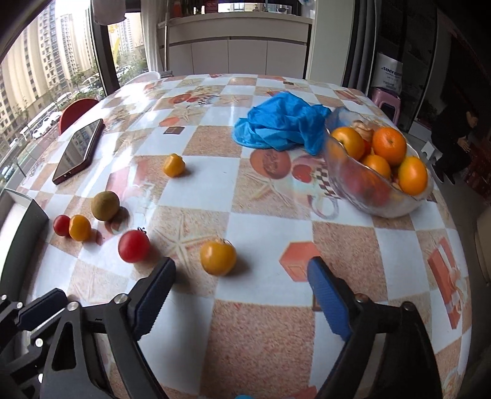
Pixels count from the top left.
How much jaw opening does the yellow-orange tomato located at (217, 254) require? 2.1 cm
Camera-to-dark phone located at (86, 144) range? 20.7 cm
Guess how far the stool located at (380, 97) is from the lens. 93.8 cm
